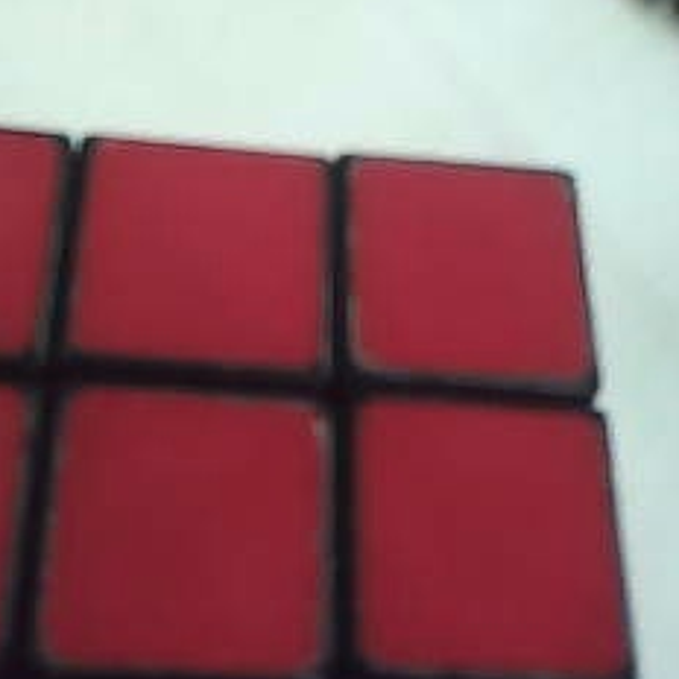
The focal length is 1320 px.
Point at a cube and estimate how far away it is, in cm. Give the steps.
Pixel: (188, 519)
Endpoints: (180, 674), (195, 394)
Apparent size = sqrt((195 - 180)**2 + (674 - 394)**2) = 280 px
Actual size ~ 1.7 cm
Depth = focal length * actual size / apparent size = 1320 * 1.7 / 280 = 8.0 cm
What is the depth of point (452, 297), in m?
0.092
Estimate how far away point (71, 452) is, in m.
0.082
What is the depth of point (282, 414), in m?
0.086
